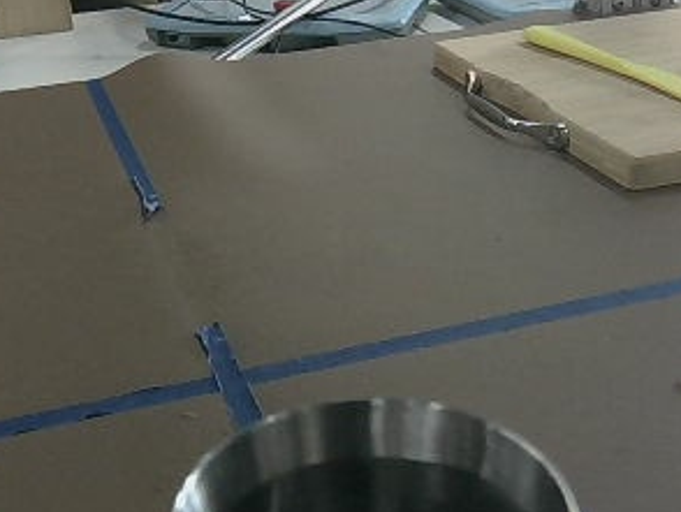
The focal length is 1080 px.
### Is the spot at [471, 262] more in the foreground than the spot at [107, 110]?
yes

### How far away does the spot at [614, 246] sit from the point where this was shot? Round it.
approximately 0.45 meters

### Tell me the depth offset from the spot at [204, 395] to the spot at [3, 35]. Round it.
approximately 0.90 meters

### Which is farther out, the spot at [86, 510] or the spot at [436, 140]?
the spot at [436, 140]

### If you stretched a string from the spot at [86, 510] straight to the spot at [3, 35], how long would it be? Round it.
approximately 1.06 meters

### Estimate how far the spot at [614, 246] lies from the spot at [107, 110] in the physical scene. Round it.
approximately 0.34 meters

### need distance the spot at [204, 395] to the spot at [436, 140]
Round it.
approximately 0.26 meters

